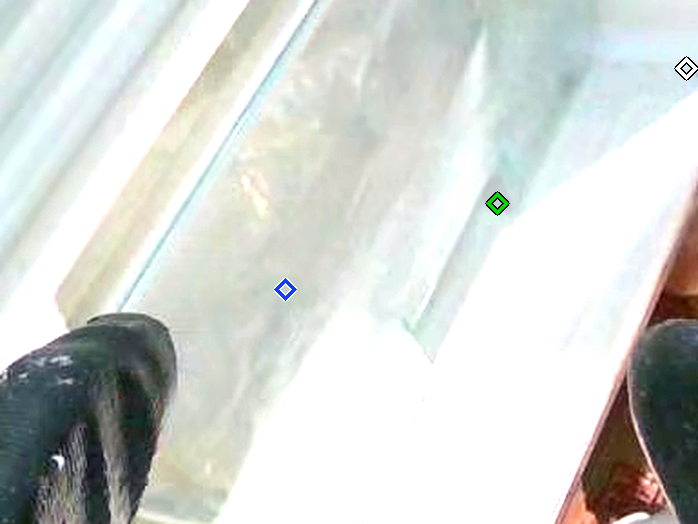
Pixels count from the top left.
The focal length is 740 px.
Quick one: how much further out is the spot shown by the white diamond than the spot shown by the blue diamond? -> The gap is 138 mm.
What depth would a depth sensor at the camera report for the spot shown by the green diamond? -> Its depth is about 399 mm.
